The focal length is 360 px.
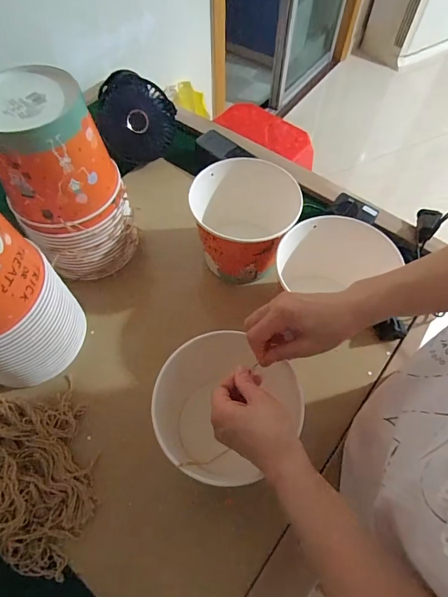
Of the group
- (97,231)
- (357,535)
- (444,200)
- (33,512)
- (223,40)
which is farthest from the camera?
(444,200)

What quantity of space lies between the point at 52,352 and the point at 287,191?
452 millimetres

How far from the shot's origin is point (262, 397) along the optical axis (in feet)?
1.129

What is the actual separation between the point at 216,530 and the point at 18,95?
1.974 ft

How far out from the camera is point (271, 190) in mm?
629

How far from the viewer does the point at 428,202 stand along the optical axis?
239.0 centimetres

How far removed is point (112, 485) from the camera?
1.531ft

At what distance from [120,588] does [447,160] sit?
8.610ft

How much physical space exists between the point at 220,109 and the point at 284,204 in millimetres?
1899

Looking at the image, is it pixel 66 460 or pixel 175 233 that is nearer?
pixel 66 460

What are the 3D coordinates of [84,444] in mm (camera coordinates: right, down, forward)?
(-191, 199, 487)

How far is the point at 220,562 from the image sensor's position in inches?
17.27

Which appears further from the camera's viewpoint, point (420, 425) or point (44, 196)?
point (44, 196)

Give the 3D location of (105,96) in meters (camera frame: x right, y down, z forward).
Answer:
(-0.240, -0.407, 0.748)

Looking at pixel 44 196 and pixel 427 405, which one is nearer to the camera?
pixel 427 405

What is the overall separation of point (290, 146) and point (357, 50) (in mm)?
1901

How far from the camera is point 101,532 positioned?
0.435m

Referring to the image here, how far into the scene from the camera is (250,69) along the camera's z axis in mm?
2241

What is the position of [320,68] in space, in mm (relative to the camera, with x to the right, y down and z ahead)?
(575, -1367, 2244)

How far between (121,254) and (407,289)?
439mm

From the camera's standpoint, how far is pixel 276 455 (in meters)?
0.300

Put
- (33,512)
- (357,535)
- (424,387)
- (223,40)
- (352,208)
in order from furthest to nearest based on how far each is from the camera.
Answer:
(223,40)
(352,208)
(33,512)
(424,387)
(357,535)

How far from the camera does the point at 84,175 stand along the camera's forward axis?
1.573 ft
